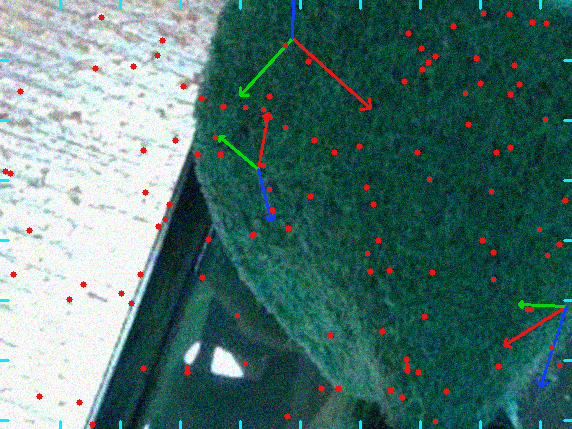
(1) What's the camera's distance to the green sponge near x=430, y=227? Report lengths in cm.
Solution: 8.2
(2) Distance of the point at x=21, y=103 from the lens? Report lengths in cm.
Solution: 16.1
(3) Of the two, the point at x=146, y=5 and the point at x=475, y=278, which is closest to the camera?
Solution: point at x=475, y=278
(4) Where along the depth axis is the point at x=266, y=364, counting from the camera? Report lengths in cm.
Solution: 17.4
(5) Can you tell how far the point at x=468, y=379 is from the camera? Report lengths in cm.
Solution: 8.2
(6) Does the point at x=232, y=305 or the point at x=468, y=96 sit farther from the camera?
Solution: point at x=232, y=305
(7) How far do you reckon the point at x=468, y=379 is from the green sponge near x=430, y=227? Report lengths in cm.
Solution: 1.8
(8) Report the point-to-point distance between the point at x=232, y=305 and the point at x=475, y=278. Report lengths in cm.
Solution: 9.5
